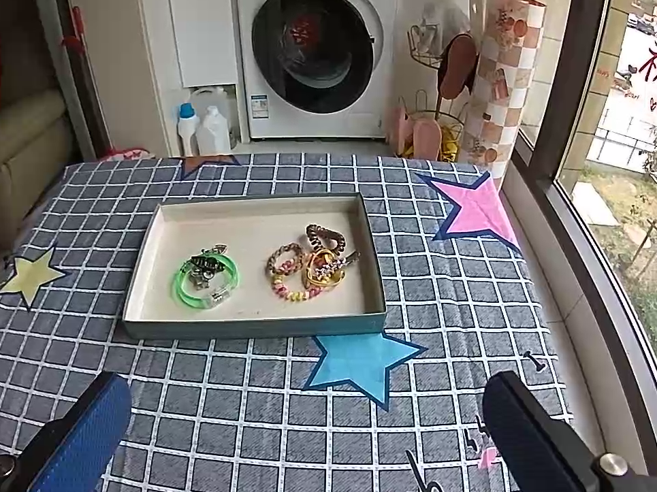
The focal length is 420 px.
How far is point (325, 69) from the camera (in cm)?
139.8
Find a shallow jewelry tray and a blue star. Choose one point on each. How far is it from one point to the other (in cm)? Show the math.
Shallow jewelry tray: at (254, 226), depth ≈ 57.6 cm
Blue star: at (359, 362), depth ≈ 43.1 cm
Offset in the image plane ≈ 19.9 cm
Depth offset = 57.6 - 43.1 = 14.5 cm
Straight-line distance = √(offset in the image plane² + depth offset²) = √(19.9² + 14.5²) = 24.6 cm
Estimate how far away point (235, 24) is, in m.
1.403
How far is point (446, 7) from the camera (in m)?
1.203
